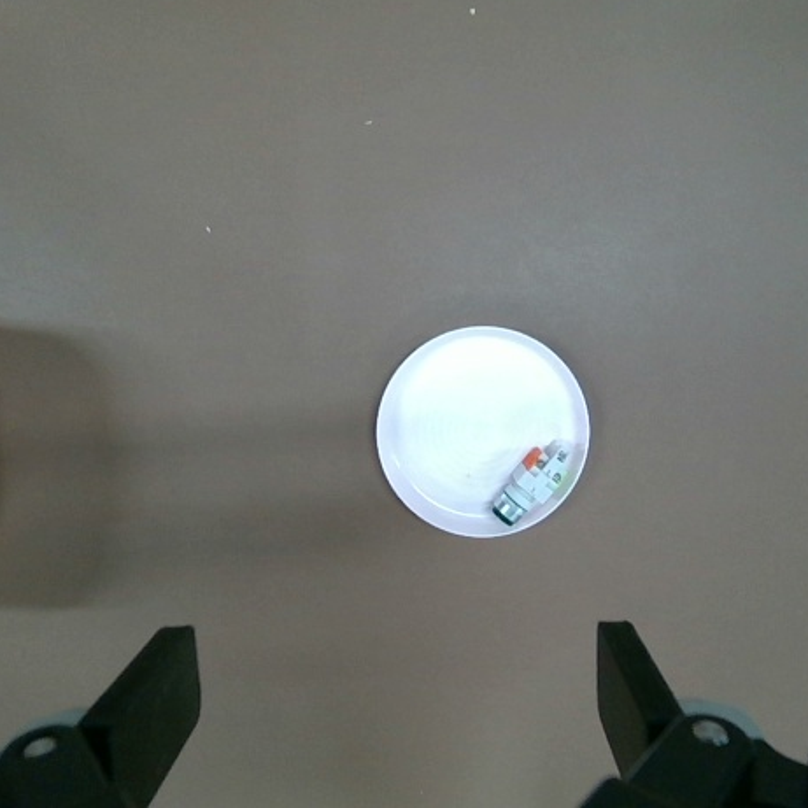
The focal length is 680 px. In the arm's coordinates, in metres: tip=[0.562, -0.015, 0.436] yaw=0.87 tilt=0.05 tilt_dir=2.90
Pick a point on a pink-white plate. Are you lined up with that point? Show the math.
Pink-white plate: pixel (456, 425)
Spot straight below the gripper: (435, 421)
Gap right in the image ≈ 0.019 m
Gap up in the image ≈ -0.004 m
Image right, in the arm's axes = (cos(yaw), sin(yaw)) = (cos(0.87), sin(0.87)) = (0.645, 0.764)
Image up, in the arm's axes = (-sin(yaw), cos(yaw)) = (-0.764, 0.645)
Move = gap right * image right + gap up * image up = 0.019 * (0.645, 0.764) + (-0.004) * (-0.764, 0.645) = (0.015, 0.012) m
Goal = tip + move = (0.562, -0.015) + (0.015, 0.012) = (0.577, -0.003) m
Distance to move = sqrt(0.015^2 + 0.012^2) = 0.019 m
Lined up (within 0.02 m)? 0.019 < 0.02, so yes
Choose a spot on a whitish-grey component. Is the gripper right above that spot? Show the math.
Whitish-grey component: pixel (530, 484)
Spot straight below the gripper: (435, 421)
Gap right in the image ≈ 0.080 m
Gap up in the image ≈ -0.053 m
Image right, in the arm's axes = (cos(yaw), sin(yaw)) = (cos(0.87), sin(0.87)) = (0.645, 0.764)
Image up, in the arm's axes = (-sin(yaw), cos(yaw)) = (-0.764, 0.645)
Move = gap right * image right + gap up * image up = 0.080 * (0.645, 0.764) + (-0.053) * (-0.764, 0.645) = (0.092, 0.027) m
Goal = tip + move = (0.562, -0.015) + (0.092, 0.027) = (0.654, 0.012) m
Distance to move = sqrt(0.092^2 + 0.027^2) = 0.096 m
Lined up (within 0.02 m)? 0.096 >= 0.02, so no
